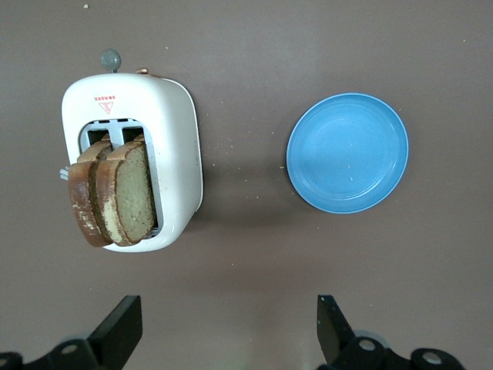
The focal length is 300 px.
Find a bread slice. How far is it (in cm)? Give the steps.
Pixel: (125, 200)
Edge pixels: (117, 148), (132, 244)
Apparent size = sqrt((132 - 117)**2 + (244 - 148)**2) = 97 px
Actual size ~ 10.5 cm
Depth = focal length * actual size / apparent size = 300 * 10.5 / 97 = 32.5 cm
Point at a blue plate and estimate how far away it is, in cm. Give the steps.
Pixel: (348, 146)
Edge pixels: (287, 153), (407, 153)
Apparent size = 407 - 287 = 120 px
Actual size ~ 19.7 cm
Depth = focal length * actual size / apparent size = 300 * 19.7 / 120 = 49.2 cm
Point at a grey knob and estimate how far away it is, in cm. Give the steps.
Pixel: (110, 58)
Edge pixels: (104, 67), (117, 53)
Apparent size = sqrt((117 - 104)**2 + (67 - 53)**2) = 19 px
Actual size ~ 2.2 cm
Depth = focal length * actual size / apparent size = 300 * 2.2 / 19 = 34.7 cm
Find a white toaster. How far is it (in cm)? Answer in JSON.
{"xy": [124, 105], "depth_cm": 33.5}
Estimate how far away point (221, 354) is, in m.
0.627
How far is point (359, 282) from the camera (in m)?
0.574
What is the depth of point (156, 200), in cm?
36.7
